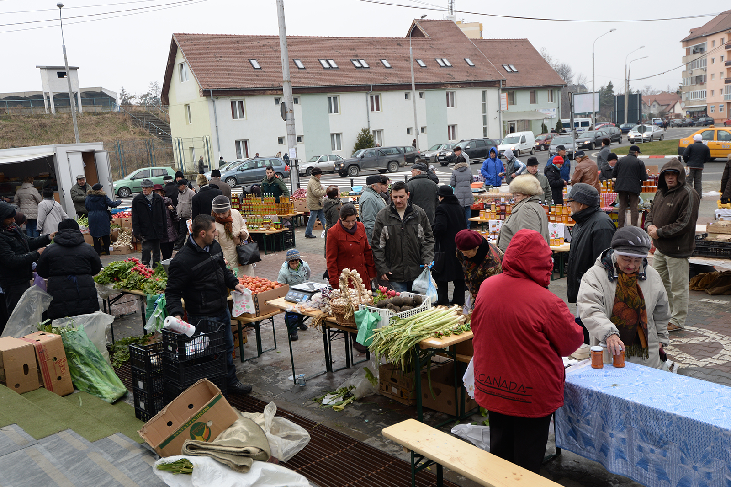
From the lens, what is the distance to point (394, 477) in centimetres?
425

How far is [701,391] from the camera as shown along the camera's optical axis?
11.2ft

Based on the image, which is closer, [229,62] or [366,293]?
[366,293]

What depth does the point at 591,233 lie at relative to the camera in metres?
5.15

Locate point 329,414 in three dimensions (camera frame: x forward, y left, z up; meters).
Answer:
(5.35, 0.35, -1.63)

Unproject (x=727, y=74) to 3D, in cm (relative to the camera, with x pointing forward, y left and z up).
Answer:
(7500, -4836, 2254)

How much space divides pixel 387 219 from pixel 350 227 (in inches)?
18.4

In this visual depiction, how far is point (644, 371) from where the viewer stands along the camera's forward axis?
3812mm

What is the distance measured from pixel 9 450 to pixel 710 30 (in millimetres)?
94463

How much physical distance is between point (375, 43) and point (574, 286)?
40.6 metres

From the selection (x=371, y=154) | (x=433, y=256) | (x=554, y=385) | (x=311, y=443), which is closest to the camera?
(x=554, y=385)

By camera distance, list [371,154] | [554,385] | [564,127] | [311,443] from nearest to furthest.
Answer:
[554,385] < [311,443] < [371,154] < [564,127]

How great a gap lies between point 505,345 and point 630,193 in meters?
9.83

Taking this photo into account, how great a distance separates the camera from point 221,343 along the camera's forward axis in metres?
5.11

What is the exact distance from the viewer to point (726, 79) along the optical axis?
74.5 m

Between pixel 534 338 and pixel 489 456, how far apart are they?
86 cm

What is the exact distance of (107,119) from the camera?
45.4m

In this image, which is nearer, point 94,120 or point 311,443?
point 311,443

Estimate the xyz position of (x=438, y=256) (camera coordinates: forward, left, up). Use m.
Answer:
(7.27, -0.95, -0.17)

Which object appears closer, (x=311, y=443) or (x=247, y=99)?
(x=311, y=443)

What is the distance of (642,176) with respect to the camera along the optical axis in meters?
11.6

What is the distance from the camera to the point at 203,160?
35719 mm

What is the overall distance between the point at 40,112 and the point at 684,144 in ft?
148
